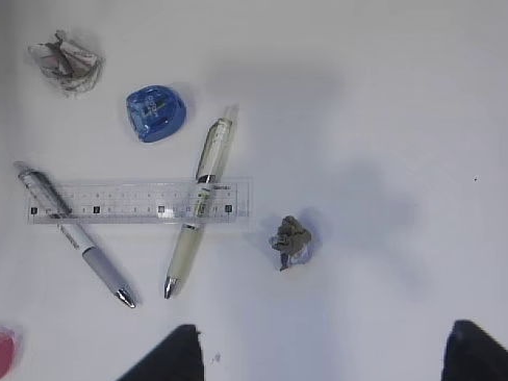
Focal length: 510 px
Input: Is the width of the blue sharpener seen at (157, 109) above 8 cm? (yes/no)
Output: No
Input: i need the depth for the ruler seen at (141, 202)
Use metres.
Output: About 0.379 m
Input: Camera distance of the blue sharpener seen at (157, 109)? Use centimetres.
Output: About 37.8 cm
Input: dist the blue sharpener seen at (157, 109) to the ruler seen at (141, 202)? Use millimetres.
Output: About 69 mm
